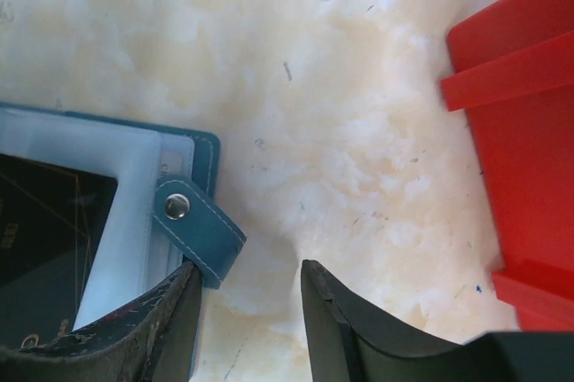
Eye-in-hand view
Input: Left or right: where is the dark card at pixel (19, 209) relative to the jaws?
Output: left
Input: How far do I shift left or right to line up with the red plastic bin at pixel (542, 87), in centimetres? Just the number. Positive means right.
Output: 8.9
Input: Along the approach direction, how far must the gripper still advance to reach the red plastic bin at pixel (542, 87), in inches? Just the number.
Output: 0.9
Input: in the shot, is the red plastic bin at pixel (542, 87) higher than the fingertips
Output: yes
